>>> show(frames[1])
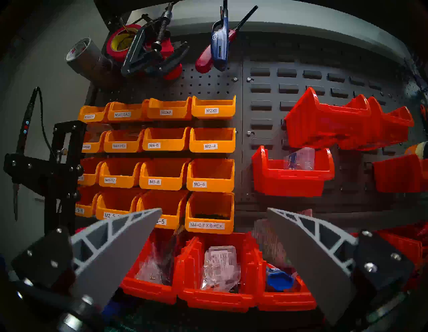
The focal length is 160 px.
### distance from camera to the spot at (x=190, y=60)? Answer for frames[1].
0.444 metres

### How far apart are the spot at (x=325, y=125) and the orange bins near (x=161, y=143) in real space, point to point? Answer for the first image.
0.297 metres

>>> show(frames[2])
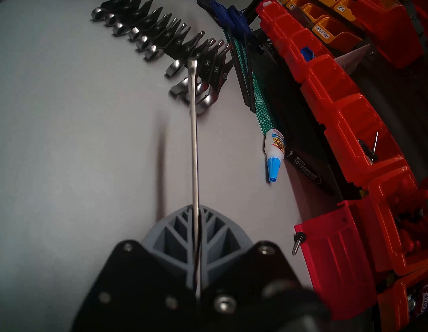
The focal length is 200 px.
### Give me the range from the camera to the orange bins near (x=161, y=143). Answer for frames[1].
0.328 metres

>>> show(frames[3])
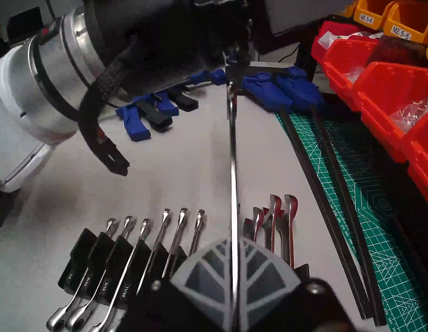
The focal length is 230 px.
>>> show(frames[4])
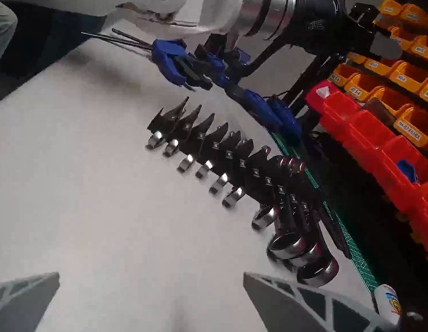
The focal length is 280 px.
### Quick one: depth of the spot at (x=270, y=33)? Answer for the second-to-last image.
0.095 metres

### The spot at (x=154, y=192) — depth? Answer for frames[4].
0.219 metres

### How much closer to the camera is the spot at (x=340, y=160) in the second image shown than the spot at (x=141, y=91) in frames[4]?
0.133 metres

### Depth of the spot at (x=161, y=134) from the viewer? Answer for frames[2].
0.198 metres

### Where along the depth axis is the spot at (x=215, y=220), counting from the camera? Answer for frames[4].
0.244 metres

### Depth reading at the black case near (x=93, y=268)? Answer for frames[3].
0.184 metres

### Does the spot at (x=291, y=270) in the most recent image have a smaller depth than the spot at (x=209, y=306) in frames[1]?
Nope

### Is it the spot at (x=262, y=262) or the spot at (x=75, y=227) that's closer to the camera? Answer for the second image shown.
The spot at (x=262, y=262)

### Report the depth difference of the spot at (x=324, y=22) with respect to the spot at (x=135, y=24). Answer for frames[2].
0.186 metres

